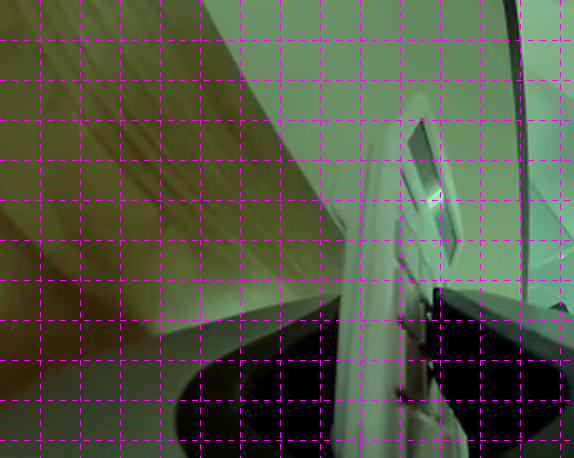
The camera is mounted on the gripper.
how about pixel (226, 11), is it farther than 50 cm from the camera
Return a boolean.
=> false
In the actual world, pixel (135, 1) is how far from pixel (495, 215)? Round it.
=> Best guess: 46 cm.
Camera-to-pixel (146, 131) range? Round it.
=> I'd estimate 17 cm.
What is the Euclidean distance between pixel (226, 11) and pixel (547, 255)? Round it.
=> Roughly 384 cm.
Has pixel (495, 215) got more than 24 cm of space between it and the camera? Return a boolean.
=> true
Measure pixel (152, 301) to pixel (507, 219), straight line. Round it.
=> The distance is about 45 cm.
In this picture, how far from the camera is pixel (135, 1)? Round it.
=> That's 17 cm.
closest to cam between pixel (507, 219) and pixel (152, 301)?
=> Pixel (152, 301) is closer to the camera.
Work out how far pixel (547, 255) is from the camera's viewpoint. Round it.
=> Maybe 277 cm.
